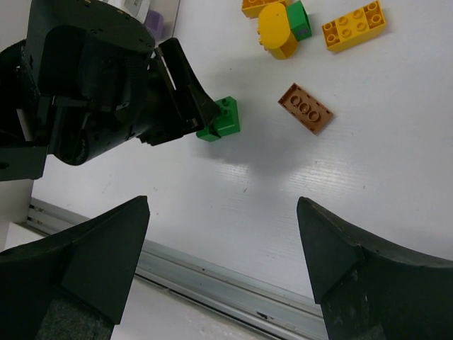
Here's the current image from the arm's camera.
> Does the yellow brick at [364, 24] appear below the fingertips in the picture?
no
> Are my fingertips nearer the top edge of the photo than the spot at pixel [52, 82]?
no
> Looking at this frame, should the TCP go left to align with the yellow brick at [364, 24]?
no
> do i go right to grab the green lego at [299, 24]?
yes
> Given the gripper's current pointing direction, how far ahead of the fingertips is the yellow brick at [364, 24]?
about 232 mm
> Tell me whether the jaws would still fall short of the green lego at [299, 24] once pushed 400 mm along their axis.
no
